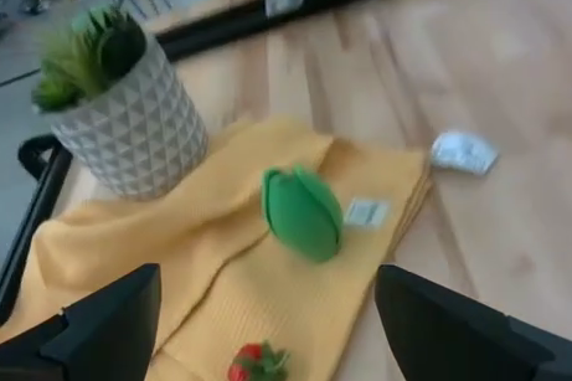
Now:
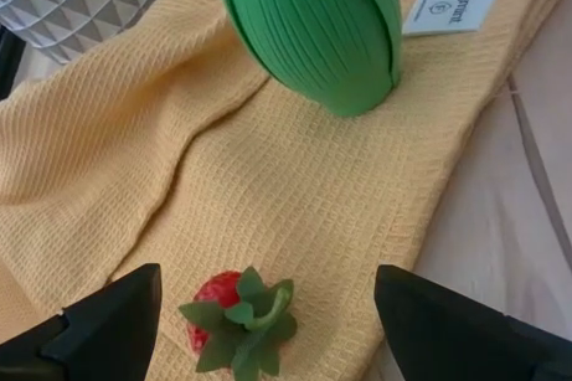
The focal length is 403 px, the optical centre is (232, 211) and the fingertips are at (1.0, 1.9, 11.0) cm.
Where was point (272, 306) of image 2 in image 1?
[280, 360]
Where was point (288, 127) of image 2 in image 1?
[279, 264]
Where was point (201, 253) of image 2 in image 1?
[228, 333]
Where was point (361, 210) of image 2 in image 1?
[321, 315]
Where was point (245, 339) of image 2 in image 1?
[263, 378]
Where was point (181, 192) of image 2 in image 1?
[215, 295]
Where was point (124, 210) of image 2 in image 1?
[171, 303]
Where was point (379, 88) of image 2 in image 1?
[330, 251]
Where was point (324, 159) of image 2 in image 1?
[301, 285]
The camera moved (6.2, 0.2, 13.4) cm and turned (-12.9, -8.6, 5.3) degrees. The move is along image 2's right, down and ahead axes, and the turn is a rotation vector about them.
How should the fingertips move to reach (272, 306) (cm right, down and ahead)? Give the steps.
In image 1: (280, 360)
Lens distortion: small
Without the rotation = (280, 360) rotated by (12.9, 8.6, -5.3) degrees = (348, 259)
Disparity in x = 348 - 272 = 76 px
Pixels from centre = 348 - 232 = 116 px
Depth = (focal length · move right - pixels from centre · move ahead) / disparity = (403 · 6.2 - 116 · 13.4) / 76 = (2498.6 - 1554.4) / 76 = 944.2 / 76 = 12.4 cm
Right of the camera = (x - centre x) · depth / focal length = (272 - 232) · 12.4 / 403 = 1.2 cm
Down from the camera = (y - centre y) · depth / focal length = (306 - 211) · 12.4 / 403 = 2.9 cm
Offset = (right, down, depth) - fingertips = (1.2, 2.9, 12.4) - (1.0, 1.9, 11.0) = (0.2, 1.0, 1.4) cm
Between the fingers? maybe
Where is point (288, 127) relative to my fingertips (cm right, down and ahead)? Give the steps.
In image 1: (279, 264)
Lens distortion: small
Without the rotation = (279, 264) rotated by (12.9, 8.6, -5.3) degrees = (342, 165)
Disparity in x = 342 - 288 = 54 px
Pixels from centre = 342 - 232 = 110 px
Depth = (focal length · move right - pixels from centre · move ahead) / disparity = (403 · 6.2 - 110 · 13.4) / 54 = (2498.6 - 1474) / 54 = 1024.6 / 54 = 19.0 cm
Right of the camera = (x - centre x) · depth / focal length = (288 - 232) · 19.0 / 403 = 2.6 cm
Down from the camera = (y - centre y) · depth / focal length = (127 - 211) · 19.0 / 403 = -4.0 cm
Offset = (right, down, depth) - fingertips = (2.6, -4.0, 19.0) - (1.0, 1.9, 11.0) = (1.6, -5.9, 8.0) cm
Between the fingers? no
